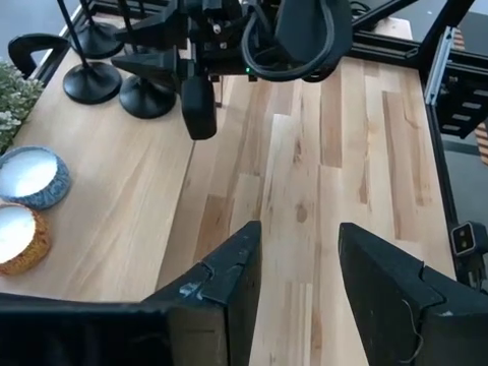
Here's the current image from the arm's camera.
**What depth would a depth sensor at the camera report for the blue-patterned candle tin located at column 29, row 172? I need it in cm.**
31.6 centimetres.

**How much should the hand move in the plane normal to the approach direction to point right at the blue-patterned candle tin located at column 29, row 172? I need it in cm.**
Left: 24.6 centimetres / down: 4.1 centimetres.

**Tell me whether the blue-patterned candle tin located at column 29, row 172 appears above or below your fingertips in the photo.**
Above.

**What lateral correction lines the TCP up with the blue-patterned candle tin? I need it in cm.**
Left: 24.6 centimetres.

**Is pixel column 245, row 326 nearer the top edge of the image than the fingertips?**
No.

